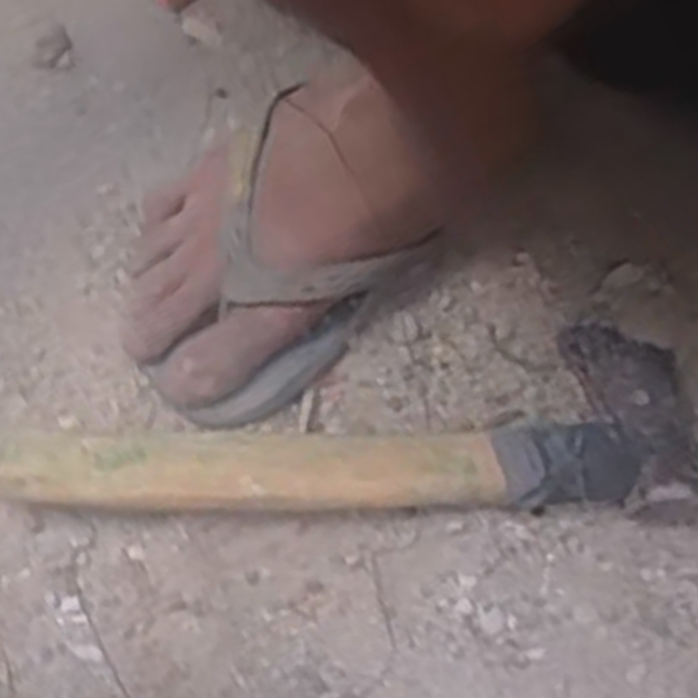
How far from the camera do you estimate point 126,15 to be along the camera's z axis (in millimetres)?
620

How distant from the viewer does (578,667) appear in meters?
0.524

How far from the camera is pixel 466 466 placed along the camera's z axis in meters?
0.525

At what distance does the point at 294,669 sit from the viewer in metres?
0.509

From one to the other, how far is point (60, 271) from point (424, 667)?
0.252m

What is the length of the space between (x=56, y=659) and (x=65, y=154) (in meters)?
0.247

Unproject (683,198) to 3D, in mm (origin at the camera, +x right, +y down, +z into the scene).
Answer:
(167, -73, 627)

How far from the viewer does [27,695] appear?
498mm

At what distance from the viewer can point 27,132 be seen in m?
0.591

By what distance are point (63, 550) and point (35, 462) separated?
0.050 metres

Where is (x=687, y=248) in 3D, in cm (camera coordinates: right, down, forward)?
(16.7, -4.8, 61.9)

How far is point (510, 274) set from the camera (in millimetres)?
590

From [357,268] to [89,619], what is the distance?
0.194 meters

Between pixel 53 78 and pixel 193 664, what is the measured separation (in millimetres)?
299

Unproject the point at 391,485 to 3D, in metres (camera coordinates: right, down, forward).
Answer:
(0.018, 0.060, 0.517)

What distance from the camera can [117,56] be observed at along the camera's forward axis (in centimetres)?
61.3

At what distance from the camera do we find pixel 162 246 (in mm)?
544
